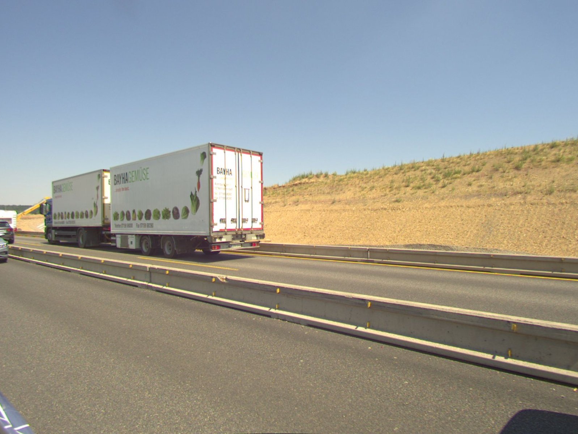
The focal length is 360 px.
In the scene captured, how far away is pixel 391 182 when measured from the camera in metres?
51.6

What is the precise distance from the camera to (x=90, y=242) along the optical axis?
1886 centimetres

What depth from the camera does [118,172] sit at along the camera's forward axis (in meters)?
17.5

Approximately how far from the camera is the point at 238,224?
1214cm

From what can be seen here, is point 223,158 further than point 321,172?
No

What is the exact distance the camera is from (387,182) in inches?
2066

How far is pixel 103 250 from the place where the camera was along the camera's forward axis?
19.2 m

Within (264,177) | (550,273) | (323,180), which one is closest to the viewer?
(550,273)

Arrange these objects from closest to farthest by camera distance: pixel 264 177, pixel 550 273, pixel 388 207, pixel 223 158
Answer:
pixel 550 273 → pixel 223 158 → pixel 264 177 → pixel 388 207

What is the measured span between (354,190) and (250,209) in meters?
43.2

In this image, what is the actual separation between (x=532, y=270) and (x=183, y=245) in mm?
10870

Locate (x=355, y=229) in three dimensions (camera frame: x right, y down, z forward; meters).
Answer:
(7.33, 1.37, 40.10)

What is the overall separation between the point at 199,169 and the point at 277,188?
296 centimetres

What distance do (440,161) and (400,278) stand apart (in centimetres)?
4757

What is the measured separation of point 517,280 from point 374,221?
3190cm

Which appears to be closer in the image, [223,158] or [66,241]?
[223,158]

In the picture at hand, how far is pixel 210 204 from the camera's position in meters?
12.1

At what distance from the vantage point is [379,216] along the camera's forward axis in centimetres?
4074

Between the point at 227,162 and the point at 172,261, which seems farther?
the point at 172,261

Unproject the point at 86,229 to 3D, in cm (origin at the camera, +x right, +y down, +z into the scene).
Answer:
(-1097, 67, 1921)

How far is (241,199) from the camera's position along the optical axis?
12254 millimetres

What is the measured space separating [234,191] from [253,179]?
96cm

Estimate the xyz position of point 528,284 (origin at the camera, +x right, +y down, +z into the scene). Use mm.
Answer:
(5184, 1413, 7979)
